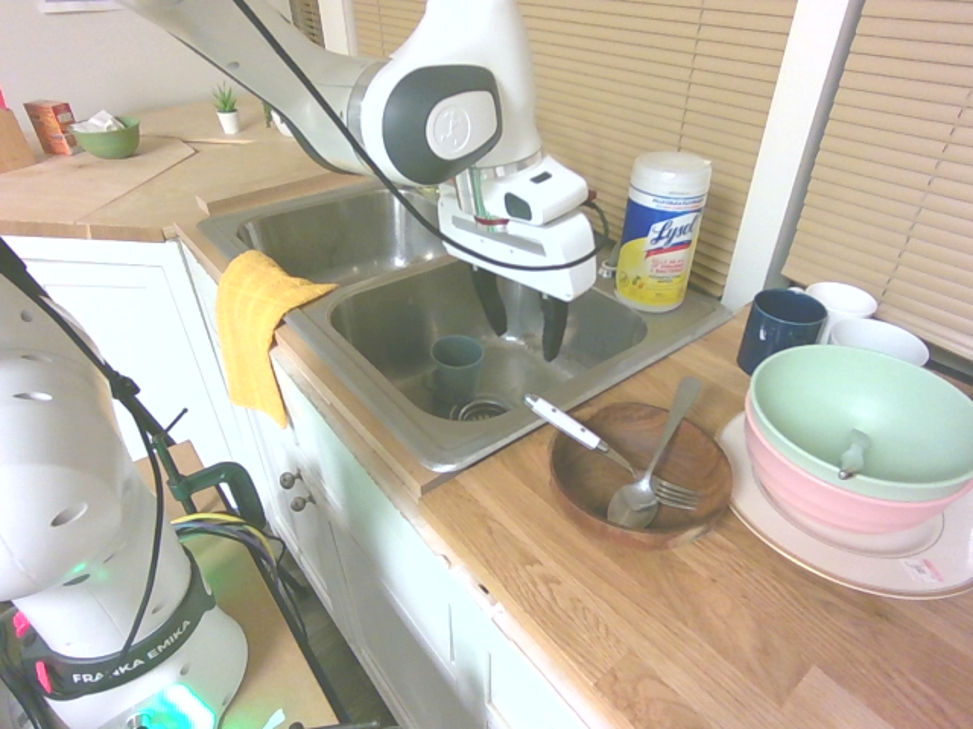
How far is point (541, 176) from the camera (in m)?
0.524
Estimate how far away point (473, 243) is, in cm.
62.7
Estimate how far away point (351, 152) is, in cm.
47.6
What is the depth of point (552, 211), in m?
0.507
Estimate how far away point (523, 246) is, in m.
0.567
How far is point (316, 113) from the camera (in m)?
0.485
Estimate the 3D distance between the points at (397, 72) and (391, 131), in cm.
4.2
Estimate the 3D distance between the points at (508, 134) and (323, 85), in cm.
15.5
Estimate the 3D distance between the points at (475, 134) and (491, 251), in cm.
16.2
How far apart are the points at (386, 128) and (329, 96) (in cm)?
8.0
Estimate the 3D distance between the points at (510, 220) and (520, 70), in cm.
12.3
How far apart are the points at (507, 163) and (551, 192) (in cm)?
4.7
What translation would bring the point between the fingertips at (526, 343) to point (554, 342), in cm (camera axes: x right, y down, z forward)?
2.5, 0.0, -5.0
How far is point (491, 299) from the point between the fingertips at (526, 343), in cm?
6.4
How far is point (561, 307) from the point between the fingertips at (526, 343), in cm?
8.8
